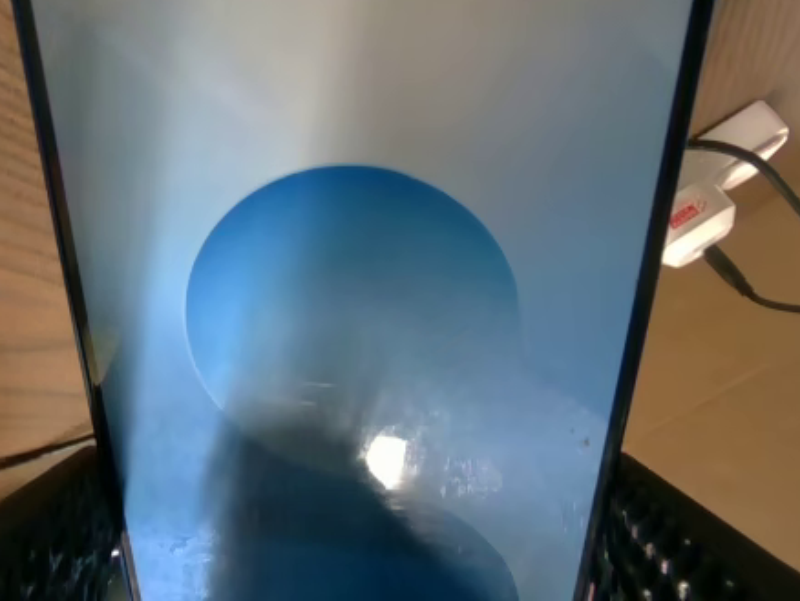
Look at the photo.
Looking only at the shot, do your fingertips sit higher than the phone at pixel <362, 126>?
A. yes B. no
B
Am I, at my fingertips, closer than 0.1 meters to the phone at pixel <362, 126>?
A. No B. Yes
B
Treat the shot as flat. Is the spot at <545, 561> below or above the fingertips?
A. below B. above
A
